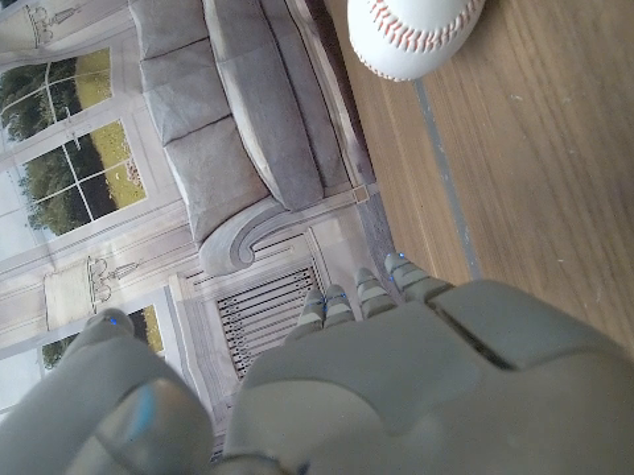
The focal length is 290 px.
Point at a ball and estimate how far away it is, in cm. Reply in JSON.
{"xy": [414, 33], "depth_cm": 14.5}
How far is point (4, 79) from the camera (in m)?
0.606
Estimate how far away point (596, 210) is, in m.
0.125
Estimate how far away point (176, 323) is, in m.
0.530
